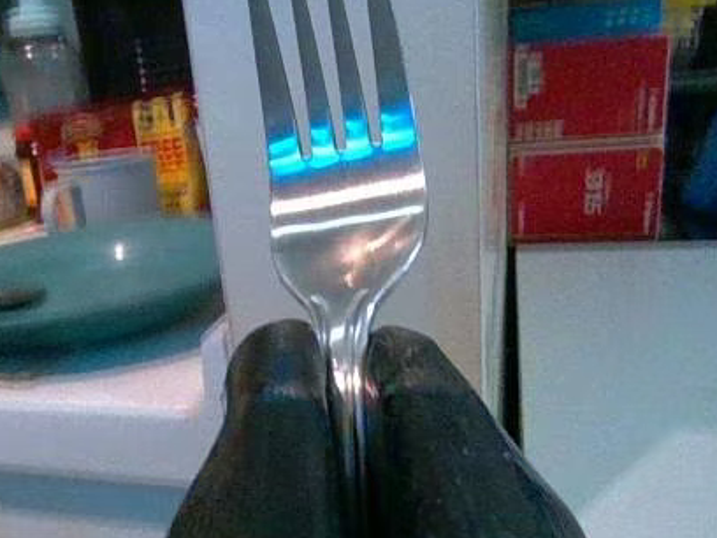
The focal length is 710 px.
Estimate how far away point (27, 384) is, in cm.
32.1
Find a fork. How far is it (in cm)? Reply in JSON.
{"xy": [347, 206], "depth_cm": 11.3}
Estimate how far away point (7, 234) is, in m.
0.75
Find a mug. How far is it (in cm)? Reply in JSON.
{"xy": [113, 185], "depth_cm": 54.5}
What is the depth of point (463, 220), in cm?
22.1
